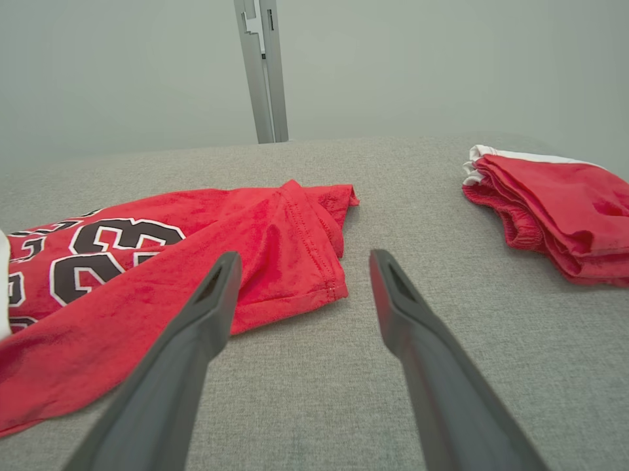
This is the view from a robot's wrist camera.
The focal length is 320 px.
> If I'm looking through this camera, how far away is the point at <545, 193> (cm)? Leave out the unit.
26.0
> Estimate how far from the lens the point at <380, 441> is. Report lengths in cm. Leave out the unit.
17.6
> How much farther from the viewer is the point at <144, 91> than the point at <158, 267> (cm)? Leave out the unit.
46.3
